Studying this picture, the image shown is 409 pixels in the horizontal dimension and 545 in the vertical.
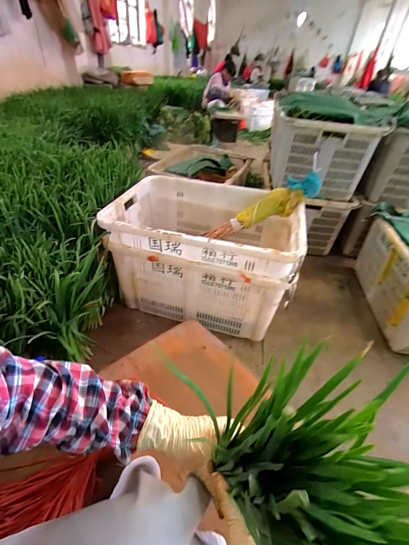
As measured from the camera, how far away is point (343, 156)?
3.663 ft

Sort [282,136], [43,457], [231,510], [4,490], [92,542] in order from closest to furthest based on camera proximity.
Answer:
[92,542] < [231,510] < [4,490] < [43,457] < [282,136]

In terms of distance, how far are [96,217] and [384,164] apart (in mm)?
1203

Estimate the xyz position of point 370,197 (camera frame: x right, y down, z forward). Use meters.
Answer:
(0.783, -0.353, 1.258)

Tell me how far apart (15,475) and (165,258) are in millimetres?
666

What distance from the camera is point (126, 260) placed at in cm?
89.5

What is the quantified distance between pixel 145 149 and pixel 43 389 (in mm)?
2578

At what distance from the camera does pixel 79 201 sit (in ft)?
2.89

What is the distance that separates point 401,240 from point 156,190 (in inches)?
38.50

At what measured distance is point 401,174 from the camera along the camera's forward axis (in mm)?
1151

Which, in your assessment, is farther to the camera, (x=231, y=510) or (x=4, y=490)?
(x=4, y=490)

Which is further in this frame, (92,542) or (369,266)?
(369,266)

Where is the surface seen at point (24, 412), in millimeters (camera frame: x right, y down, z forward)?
(-192, 150, 284)

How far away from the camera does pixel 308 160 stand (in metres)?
1.16

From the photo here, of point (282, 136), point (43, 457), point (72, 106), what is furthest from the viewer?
point (72, 106)

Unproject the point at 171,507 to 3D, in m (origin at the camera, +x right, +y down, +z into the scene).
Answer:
(-0.037, 0.263, 0.297)

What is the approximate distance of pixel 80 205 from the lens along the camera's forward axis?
87.7cm

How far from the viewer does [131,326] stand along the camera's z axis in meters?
1.04

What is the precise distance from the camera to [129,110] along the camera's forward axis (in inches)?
86.12

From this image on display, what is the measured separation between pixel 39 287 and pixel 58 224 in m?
0.25

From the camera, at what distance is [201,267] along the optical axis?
2.738 ft

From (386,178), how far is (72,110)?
2.02m

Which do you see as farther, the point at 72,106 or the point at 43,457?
the point at 72,106
